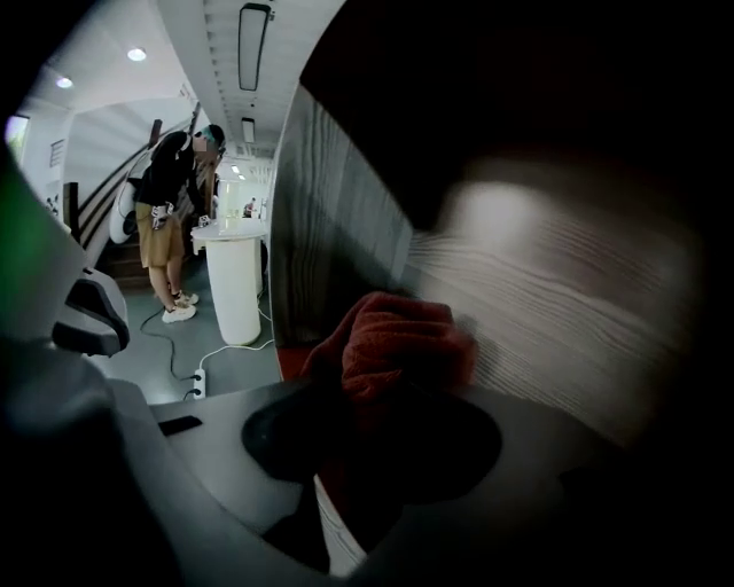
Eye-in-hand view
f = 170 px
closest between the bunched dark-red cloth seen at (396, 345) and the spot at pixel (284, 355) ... The bunched dark-red cloth seen at (396, 345)
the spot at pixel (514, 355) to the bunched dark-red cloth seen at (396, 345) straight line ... 3 inches
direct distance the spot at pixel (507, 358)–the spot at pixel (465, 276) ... 3 inches
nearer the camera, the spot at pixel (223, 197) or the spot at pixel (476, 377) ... The spot at pixel (476, 377)
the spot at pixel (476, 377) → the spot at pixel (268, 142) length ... 172 inches
